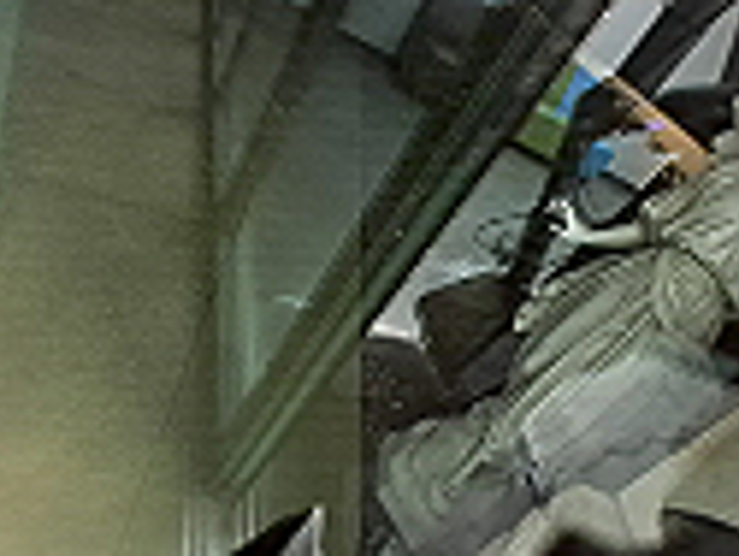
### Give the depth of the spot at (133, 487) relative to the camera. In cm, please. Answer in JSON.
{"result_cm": 119}

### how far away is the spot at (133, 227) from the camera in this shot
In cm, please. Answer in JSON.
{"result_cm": 147}

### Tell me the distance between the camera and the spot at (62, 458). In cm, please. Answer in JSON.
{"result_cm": 116}

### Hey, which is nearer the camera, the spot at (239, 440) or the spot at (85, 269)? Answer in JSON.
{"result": "spot at (239, 440)"}

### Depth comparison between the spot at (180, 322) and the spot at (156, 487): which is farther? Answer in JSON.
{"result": "spot at (180, 322)"}

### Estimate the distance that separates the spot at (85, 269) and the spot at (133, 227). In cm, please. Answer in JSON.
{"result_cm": 16}

